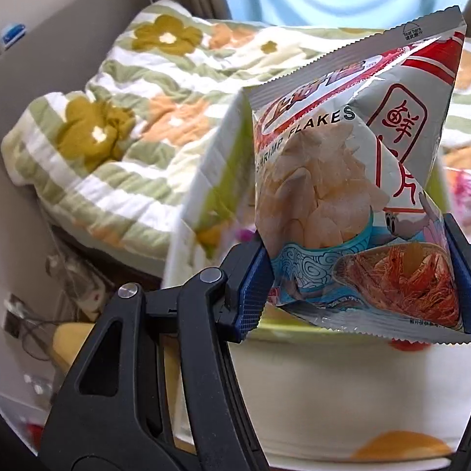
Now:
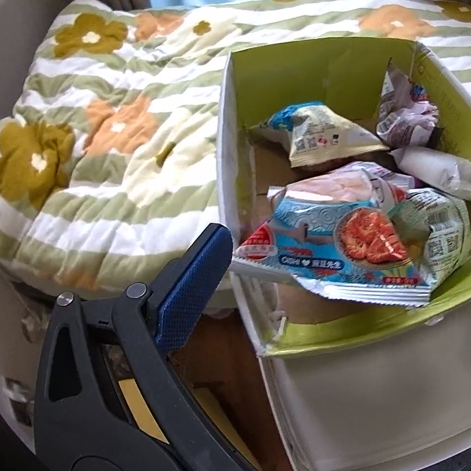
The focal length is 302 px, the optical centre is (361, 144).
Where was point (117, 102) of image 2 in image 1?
[180, 100]
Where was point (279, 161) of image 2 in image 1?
hidden
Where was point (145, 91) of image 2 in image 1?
[207, 95]
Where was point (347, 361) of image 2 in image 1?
[262, 355]
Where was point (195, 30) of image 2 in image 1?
[262, 48]
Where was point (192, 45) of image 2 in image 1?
[257, 62]
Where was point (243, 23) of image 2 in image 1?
[308, 48]
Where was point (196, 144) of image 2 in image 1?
hidden
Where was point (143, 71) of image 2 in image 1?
[209, 77]
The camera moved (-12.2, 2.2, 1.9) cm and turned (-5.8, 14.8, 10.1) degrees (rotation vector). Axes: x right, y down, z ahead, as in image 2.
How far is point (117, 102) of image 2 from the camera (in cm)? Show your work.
In image 1: (180, 100)
Lens distortion: too large to triangulate
Estimated depth ≈ 64.6 cm
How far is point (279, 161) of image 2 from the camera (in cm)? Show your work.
In image 1: hidden, so can't triangulate
Estimated depth ≈ 36.7 cm
